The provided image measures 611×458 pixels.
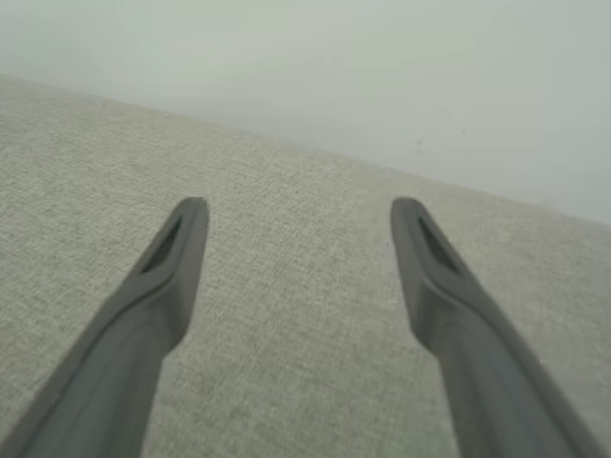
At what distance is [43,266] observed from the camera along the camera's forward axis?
0.170 m

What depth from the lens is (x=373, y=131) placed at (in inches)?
18.51

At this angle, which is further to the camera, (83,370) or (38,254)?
(38,254)

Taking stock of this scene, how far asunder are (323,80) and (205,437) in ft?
1.311

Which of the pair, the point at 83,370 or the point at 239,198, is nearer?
the point at 83,370

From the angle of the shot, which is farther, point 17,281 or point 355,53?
point 355,53

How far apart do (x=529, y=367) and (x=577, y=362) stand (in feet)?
0.360

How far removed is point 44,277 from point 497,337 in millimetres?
155

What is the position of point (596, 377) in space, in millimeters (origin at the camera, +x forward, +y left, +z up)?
(154, -94, -48)

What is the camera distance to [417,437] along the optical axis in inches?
5.12

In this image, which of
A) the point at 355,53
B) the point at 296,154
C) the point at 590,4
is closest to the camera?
the point at 296,154

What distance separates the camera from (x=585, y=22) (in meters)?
0.355

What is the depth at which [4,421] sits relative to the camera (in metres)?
0.122

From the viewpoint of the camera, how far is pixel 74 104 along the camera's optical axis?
1.079ft

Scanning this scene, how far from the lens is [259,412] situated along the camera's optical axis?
13.2 cm

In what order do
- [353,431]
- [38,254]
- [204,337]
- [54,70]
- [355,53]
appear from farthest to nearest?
1. [54,70]
2. [355,53]
3. [38,254]
4. [204,337]
5. [353,431]

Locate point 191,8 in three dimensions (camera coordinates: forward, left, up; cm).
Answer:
(47.9, 12.4, 24.0)

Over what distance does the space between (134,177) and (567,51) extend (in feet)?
1.169

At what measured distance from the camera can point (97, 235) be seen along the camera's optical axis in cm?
18.9

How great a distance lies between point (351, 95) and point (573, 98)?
0.650ft

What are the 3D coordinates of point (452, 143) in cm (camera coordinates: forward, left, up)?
(44.6, -14.3, 8.4)

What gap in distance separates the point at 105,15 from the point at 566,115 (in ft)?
1.679

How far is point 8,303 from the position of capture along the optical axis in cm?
15.4
